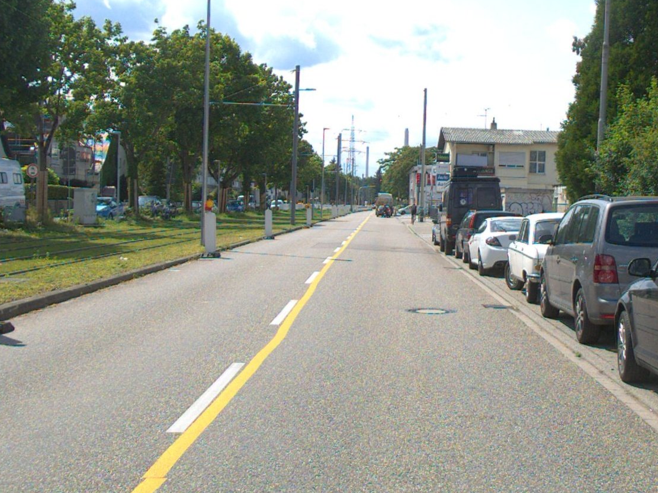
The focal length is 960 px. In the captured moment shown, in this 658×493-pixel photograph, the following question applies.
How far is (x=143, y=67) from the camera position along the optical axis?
58.1 m

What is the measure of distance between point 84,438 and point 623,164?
31.9m

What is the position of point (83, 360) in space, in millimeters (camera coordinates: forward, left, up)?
(9817, 2426, -1071)

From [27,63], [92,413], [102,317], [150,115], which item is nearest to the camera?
[92,413]

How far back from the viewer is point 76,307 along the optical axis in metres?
14.5

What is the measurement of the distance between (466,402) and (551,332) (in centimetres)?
470

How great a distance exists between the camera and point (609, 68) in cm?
3888

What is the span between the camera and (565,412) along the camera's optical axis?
7221 millimetres

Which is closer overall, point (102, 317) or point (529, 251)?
point (102, 317)

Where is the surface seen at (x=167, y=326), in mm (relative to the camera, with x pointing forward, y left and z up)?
(12472, 2044, -969)

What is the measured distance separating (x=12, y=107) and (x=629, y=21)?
24.6 m

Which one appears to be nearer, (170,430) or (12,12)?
(170,430)

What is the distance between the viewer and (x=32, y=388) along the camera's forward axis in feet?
27.4

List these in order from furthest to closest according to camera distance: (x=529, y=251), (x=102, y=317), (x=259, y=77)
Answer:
(x=259, y=77) → (x=529, y=251) → (x=102, y=317)

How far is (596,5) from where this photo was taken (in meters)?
41.1

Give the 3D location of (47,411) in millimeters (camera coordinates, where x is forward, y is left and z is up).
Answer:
(7427, 2091, -1172)

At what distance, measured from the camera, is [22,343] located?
36.2 ft

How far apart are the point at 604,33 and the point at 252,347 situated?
30680 millimetres

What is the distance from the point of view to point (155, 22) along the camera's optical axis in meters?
60.5

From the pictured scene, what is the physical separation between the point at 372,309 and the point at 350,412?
7006mm

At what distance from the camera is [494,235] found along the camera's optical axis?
21497 mm

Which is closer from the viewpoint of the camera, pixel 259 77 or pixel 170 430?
pixel 170 430

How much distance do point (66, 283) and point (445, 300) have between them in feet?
21.2
